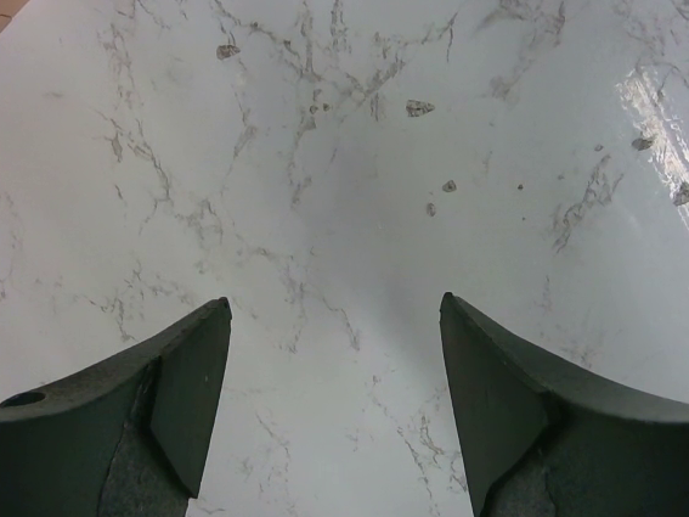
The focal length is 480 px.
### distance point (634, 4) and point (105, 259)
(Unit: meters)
It comes to 0.254 meters.

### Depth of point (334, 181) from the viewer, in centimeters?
It's 20.4 centimeters away.

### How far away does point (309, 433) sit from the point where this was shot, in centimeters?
Roughly 24.0 centimeters from the viewpoint.

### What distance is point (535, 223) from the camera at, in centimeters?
Estimated at 19.0 centimeters.

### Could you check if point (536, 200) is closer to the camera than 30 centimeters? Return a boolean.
True

